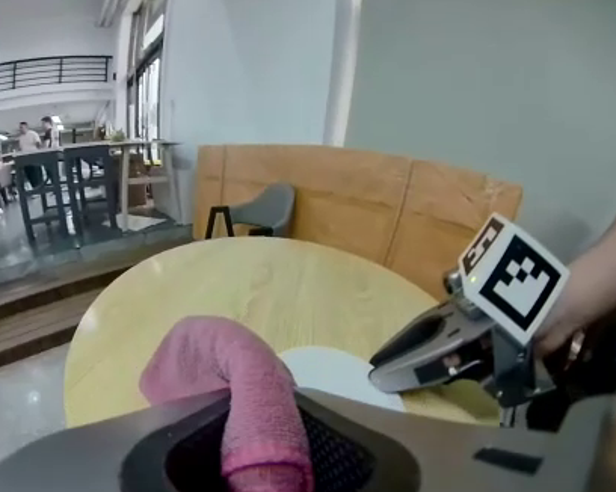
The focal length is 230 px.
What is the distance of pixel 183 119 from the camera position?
190.7 cm

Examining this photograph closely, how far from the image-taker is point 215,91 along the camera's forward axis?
1.546 metres

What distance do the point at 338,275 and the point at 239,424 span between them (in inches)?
16.13

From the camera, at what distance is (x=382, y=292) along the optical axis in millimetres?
433

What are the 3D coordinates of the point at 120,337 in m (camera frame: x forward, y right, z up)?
(0.198, -0.222, -0.108)

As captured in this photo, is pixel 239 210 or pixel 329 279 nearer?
pixel 329 279

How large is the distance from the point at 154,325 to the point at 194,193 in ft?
6.155

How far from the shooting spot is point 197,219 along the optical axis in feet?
6.101

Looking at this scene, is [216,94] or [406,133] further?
[216,94]

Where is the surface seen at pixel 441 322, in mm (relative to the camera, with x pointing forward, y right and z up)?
(213, 137, -73)

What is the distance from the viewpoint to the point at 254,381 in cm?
7.9

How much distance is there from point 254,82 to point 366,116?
75.8cm

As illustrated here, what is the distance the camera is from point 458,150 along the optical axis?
0.944 meters

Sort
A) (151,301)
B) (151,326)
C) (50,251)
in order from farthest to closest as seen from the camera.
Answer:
(50,251) → (151,301) → (151,326)

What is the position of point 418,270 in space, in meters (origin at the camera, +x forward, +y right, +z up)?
(0.916, 0.458, -0.095)

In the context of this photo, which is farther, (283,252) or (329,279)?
(283,252)

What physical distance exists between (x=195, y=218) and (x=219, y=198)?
433 millimetres

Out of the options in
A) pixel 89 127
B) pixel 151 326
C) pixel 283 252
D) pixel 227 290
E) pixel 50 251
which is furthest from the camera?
pixel 89 127

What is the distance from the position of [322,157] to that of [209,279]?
0.911m

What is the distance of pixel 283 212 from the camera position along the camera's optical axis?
1.166m

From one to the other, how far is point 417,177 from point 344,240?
0.422 m

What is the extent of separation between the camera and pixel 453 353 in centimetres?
17.0

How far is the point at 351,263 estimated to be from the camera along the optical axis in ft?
1.748
